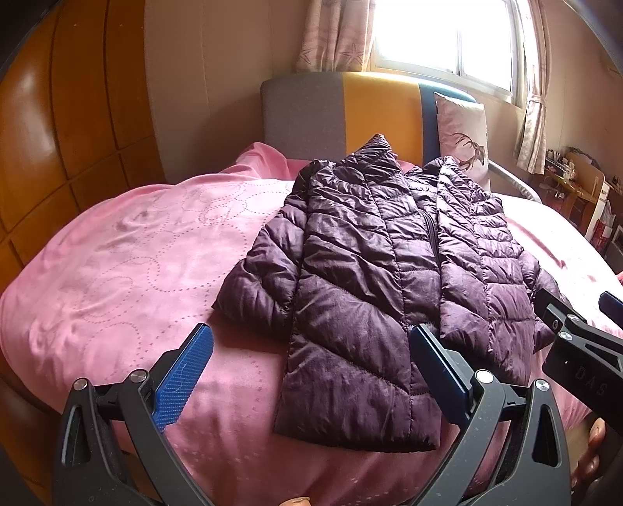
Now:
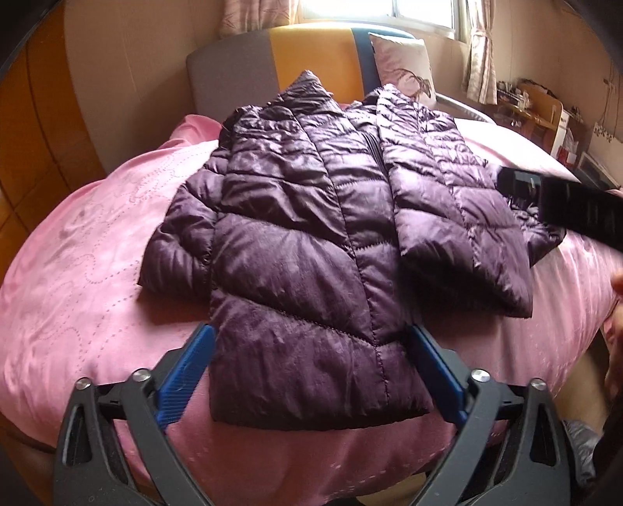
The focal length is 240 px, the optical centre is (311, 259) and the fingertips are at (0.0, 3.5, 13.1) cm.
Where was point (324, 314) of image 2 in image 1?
[380, 368]
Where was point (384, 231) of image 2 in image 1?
[430, 315]
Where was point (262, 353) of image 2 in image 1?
[332, 389]
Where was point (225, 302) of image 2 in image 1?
[306, 347]
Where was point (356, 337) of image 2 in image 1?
[398, 387]
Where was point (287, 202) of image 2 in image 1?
[362, 277]
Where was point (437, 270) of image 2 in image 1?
[461, 351]
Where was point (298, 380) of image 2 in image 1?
[354, 411]
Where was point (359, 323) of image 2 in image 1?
[402, 378]
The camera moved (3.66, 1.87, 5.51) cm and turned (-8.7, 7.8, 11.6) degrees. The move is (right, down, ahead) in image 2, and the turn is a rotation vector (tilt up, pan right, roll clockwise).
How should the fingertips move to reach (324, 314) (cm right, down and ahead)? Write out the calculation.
Match in image 1: (380, 368)
Lens distortion: too large to triangulate
Estimated depth ≈ 13.0 cm
Right of the camera = (x - centre x) · depth / focal length = (324 - 311) · 13.0 / 240 = 0.7 cm
Down from the camera = (y - centre y) · depth / focal length = (314 - 259) · 13.0 / 240 = 3.0 cm
Offset = (right, down, depth) - fingertips = (0.7, 3.0, 13.0) - (0.0, 3.5, 13.1) = (0.7, -0.5, -0.1) cm
Between the fingers? yes
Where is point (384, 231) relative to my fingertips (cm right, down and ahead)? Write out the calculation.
Match in image 1: (430, 315)
Lens distortion: too large to triangulate
Estimated depth ≈ 15.5 cm
Right of the camera ≈ 4.9 cm
Down from the camera ≈ -1.8 cm
Offset = (right, down, depth) - fingertips = (4.9, -1.8, 15.5) - (0.0, 3.5, 13.1) = (4.9, -5.3, 2.4) cm
Between the fingers? no
